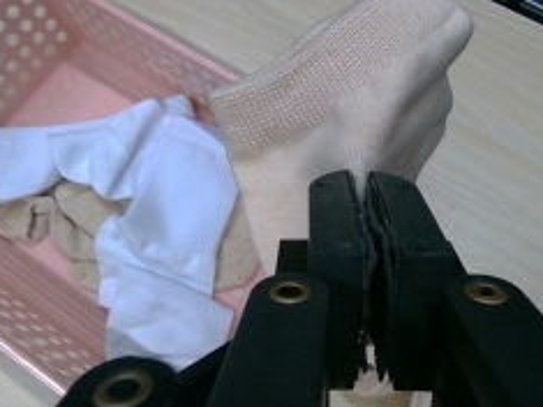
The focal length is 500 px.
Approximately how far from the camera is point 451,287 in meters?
0.07

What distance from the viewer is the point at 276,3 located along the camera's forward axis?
440mm

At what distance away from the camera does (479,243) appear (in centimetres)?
36.6

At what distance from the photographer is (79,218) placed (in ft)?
1.22

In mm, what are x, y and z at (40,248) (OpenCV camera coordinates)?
(-171, 33, 391)

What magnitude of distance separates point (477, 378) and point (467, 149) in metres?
0.36

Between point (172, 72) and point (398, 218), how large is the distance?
324mm

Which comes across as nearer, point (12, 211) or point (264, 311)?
point (264, 311)

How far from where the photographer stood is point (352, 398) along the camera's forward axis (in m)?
0.34

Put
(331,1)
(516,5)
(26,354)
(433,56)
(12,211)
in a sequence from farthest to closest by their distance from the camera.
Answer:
(516,5), (331,1), (12,211), (26,354), (433,56)

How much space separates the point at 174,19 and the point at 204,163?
153 millimetres

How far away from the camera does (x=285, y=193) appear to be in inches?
5.70

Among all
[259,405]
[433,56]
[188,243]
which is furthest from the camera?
[188,243]

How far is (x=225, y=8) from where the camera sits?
44.4cm

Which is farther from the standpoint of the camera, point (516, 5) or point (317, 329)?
point (516, 5)

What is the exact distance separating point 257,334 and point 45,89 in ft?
1.40

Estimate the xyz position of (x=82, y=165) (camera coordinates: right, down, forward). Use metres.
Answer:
(-0.134, -0.028, 0.371)

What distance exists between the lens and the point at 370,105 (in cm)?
13.0

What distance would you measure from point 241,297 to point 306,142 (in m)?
0.24

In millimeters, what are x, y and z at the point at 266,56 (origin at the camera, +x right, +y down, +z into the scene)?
(-3, -125, 426)

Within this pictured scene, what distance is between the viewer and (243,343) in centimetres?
6.3

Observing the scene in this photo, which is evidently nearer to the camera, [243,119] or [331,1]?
[243,119]
